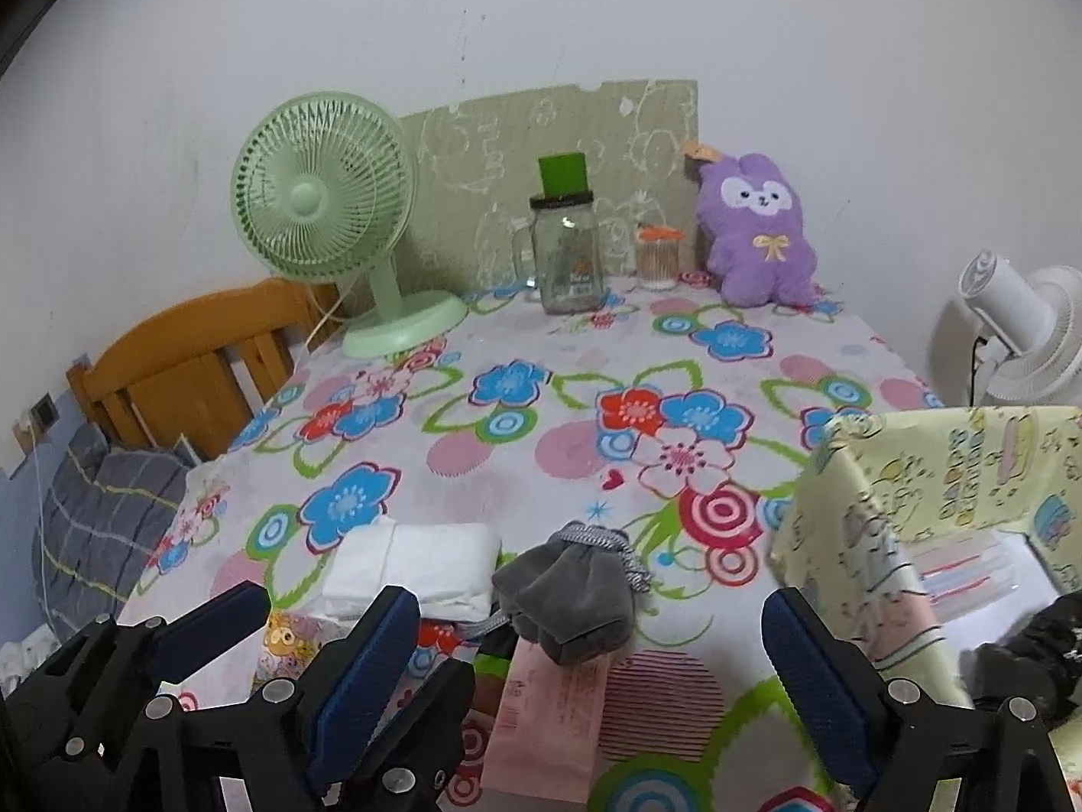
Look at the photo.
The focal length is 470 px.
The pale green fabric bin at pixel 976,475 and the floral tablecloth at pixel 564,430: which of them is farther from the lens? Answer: floral tablecloth
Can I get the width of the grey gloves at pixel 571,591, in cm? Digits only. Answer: 5.8
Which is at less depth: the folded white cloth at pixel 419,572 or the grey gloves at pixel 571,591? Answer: grey gloves
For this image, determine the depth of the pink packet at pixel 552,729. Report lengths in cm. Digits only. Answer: 15.6
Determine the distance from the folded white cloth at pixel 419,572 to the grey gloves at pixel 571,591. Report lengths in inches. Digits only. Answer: 3.6
